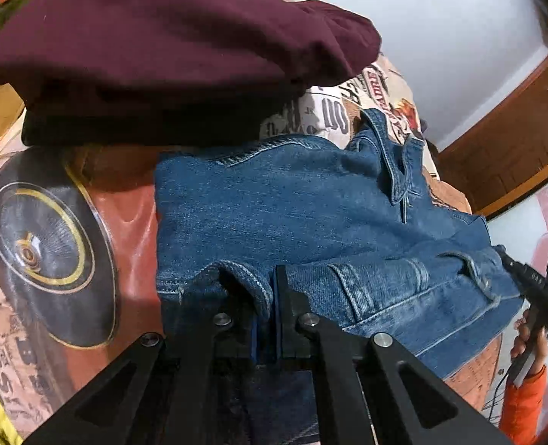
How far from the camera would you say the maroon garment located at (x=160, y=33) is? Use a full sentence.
The range from the camera to the maroon garment located at (x=160, y=33) is 7.8 cm.
